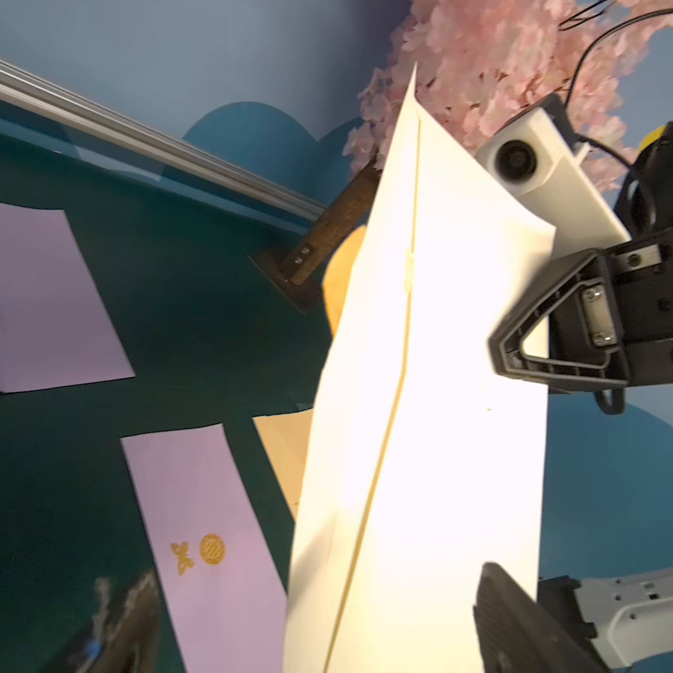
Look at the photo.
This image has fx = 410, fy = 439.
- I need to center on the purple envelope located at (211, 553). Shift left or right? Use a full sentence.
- The purple envelope located at (211, 553) is positioned to the gripper's left.
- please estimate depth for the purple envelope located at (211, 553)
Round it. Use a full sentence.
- Measured from the camera, the purple envelope located at (211, 553) is 35 cm away.
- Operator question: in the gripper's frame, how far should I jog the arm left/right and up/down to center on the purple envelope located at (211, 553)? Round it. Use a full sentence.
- It's 9 cm left and 22 cm down in the gripper's frame.
